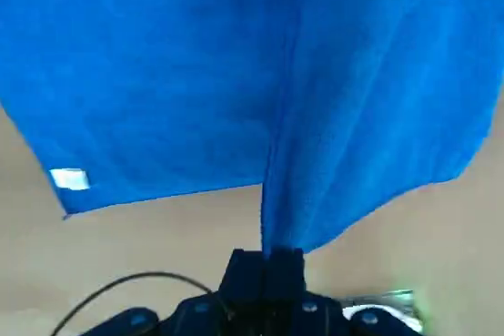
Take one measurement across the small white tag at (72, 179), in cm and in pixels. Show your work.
Real span ≈ 3.5 cm
Opposite edges: (53, 179), (87, 179)
Span in the image = 87 − 53 = 34 px
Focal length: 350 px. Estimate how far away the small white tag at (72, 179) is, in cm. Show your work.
Distance from the camera = focal length × real span / span in the image = 350 × 3.5 / 34 = 36.0 cm
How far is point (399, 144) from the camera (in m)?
0.341
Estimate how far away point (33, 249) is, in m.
0.427
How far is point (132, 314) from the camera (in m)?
0.098
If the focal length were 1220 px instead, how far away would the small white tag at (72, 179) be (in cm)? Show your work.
Distance from the camera = focal length × real span / span in the image = 1220 × 3.5 / 34 = 125.6 cm
